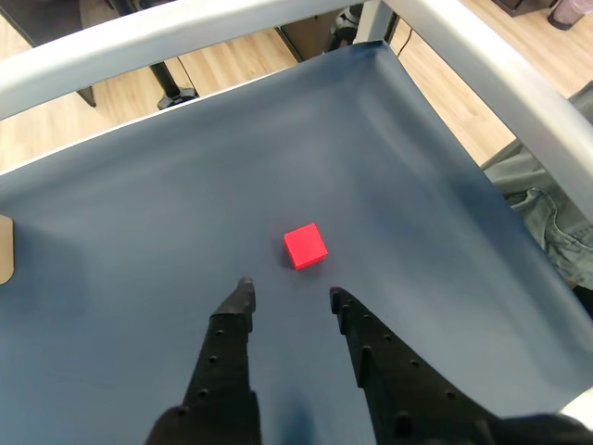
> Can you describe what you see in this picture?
My dark gripper fingers are open above a blue-grey surface with a small red cube on it, with pale rails around it and part of a person's clothing at the right.
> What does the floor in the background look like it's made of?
It looks like light-coloured wood.
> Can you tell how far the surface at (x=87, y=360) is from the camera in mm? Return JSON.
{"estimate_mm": 193}
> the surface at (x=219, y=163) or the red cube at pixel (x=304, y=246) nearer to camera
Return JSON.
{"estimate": "red cube at pixel (x=304, y=246)"}
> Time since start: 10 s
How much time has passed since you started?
10 seconds have passed since I started.
